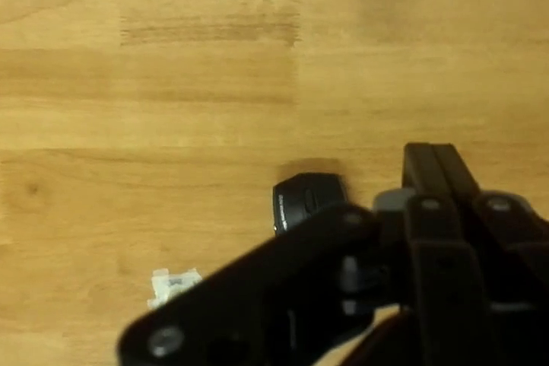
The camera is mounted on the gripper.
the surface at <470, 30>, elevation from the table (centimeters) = 0
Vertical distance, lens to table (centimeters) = 44
